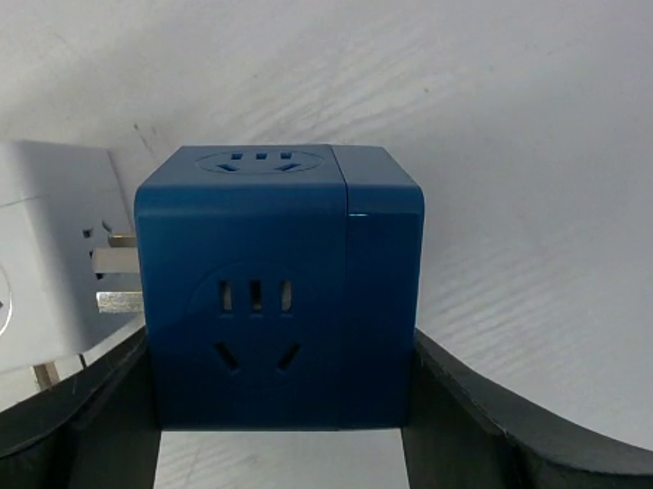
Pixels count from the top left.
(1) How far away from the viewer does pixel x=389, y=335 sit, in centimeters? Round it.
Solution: 12 cm
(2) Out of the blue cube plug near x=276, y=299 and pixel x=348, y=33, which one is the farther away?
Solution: Pixel x=348, y=33
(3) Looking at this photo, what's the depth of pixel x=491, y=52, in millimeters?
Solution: 189 mm
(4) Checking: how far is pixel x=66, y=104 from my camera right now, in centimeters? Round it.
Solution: 19 cm
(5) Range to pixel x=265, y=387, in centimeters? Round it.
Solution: 12 cm
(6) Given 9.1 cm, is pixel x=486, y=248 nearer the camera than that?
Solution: No
